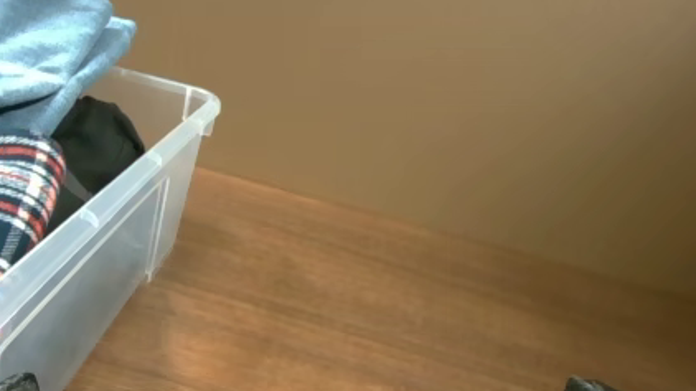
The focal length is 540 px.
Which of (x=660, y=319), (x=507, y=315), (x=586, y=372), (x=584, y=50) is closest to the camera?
(x=586, y=372)

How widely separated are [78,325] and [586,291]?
520 mm

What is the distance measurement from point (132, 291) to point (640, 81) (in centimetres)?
51.4

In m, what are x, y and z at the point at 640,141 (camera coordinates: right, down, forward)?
(0.305, -0.057, 0.577)

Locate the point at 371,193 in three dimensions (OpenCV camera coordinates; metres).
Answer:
(0.027, -0.002, 0.623)

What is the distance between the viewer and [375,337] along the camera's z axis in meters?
0.423

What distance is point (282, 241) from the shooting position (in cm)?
51.9

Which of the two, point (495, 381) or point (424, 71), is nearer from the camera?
point (495, 381)

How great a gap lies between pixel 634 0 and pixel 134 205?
0.492 meters

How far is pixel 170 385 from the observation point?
0.323m

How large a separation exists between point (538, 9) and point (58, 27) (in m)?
0.427

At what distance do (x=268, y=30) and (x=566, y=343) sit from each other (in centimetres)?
41.9

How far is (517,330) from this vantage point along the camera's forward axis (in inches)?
19.20

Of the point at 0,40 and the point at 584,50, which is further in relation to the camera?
the point at 584,50

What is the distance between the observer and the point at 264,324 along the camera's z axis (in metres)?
0.400

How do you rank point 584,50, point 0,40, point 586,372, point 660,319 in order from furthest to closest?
point 660,319 > point 584,50 > point 586,372 > point 0,40

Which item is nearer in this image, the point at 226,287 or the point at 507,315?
the point at 226,287

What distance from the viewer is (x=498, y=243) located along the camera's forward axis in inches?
25.13

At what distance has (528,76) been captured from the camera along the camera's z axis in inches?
21.99

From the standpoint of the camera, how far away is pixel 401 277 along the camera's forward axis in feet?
1.699

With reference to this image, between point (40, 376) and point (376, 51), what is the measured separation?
0.429 metres

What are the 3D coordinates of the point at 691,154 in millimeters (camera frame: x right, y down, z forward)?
(358, -43, 579)

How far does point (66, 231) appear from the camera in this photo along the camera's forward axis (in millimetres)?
217
